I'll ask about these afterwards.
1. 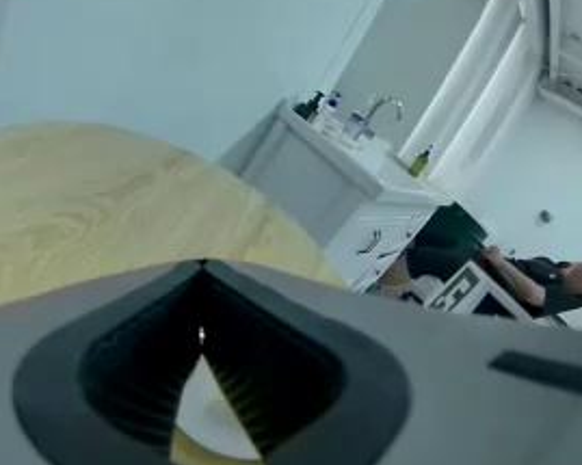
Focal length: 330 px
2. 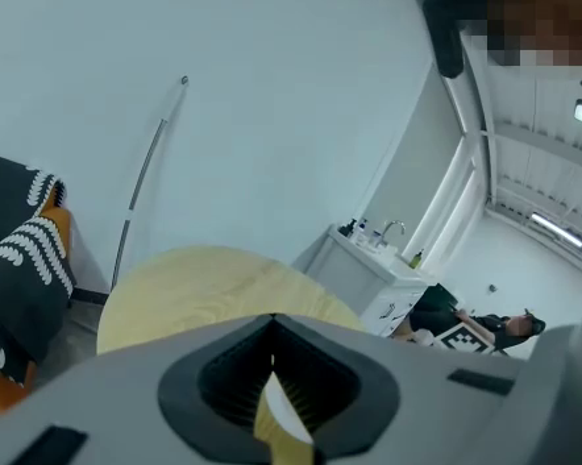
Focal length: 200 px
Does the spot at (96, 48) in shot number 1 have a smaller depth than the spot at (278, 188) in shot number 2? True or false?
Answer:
True.
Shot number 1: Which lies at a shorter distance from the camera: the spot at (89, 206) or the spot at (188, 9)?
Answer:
The spot at (89, 206).
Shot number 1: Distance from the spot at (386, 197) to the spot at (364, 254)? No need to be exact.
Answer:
42 cm.
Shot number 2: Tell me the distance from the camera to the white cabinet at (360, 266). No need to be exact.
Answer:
105 cm.
